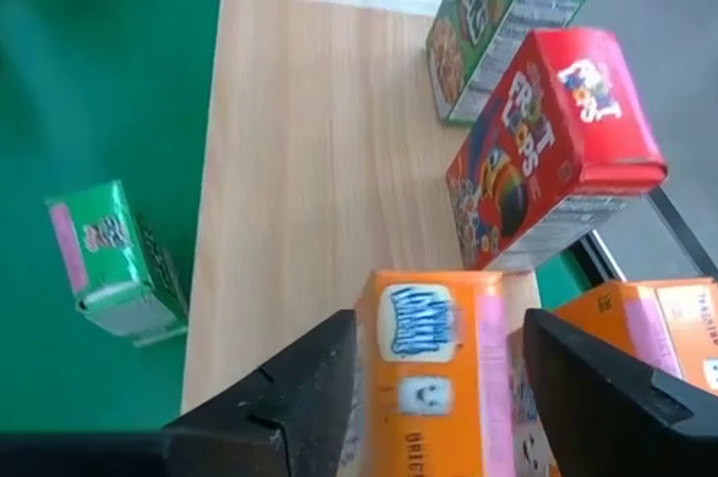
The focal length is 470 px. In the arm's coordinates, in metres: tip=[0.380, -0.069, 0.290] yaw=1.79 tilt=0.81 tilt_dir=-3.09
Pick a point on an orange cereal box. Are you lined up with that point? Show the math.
Orange cereal box: at (430, 388)
Going straight down, the gripper lands at: (431, 354)
Gap right in the image ≈ 0.000 m
Gap up in the image ≈ -0.008 m
Image right, in the arm's axes = (cos(yaw), sin(yaw)) = (cos(1.79), sin(1.79)) = (-0.217, 0.976)
Image up, in the arm's axes = (-sin(yaw), cos(yaw)) = (-0.976, -0.217)
Move = gap right × image right + gap up × image up = 0.000 × (-0.217, 0.976) + (-0.008) × (-0.976, -0.217) = (0.008, 0.002) m
Target = tip + move = (0.380, -0.069) + (0.008, 0.002) = (0.388, -0.067) m
Length of the move = √(0.008² + 0.002²) = 0.008 m
Lined up (within 0.02 m)? 0.008 < 0.02, so yes
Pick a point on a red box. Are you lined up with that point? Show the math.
Red box: at (555, 135)
Going straight down, the gripper lands at: (431, 354)
Gap right in the image ≈ 0.054 m
Gap up in the image ≈ 0.092 m
Image right, in the arm's axes = (cos(yaw), sin(yaw)) = (cos(1.79), sin(1.79)) = (-0.217, 0.976)
Image up, in the arm's axes = (-sin(yaw), cos(yaw)) = (-0.976, -0.217)
Move = gap right × image right + gap up × image up = 0.054 × (-0.217, 0.976) + 0.092 × (-0.976, -0.217) = (-0.102, 0.033) m
Target = tip + move = (0.380, -0.069) + (-0.102, 0.033) = (0.278, -0.036) m
Length of the move = √((-0.102)² + 0.033²) = 0.107 m
Lined up (within 0.02 m)? 0.107 ≥ 0.02, so no
